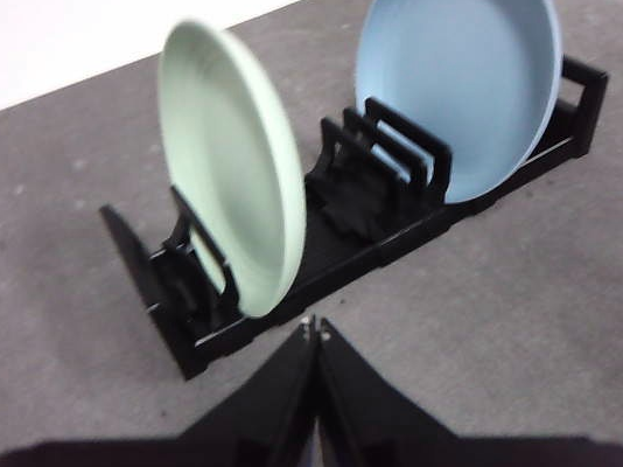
The distance from the rack at (366,222) to the point at (96,4) is 49.4 cm.
The distance between the lens and the point at (488,236) is 42.5 cm.
The point at (413,348) is at a depth of 36.3 cm.
Of the two, the point at (96,4) and the rack at (366,222), the one nearest the camera is the rack at (366,222).
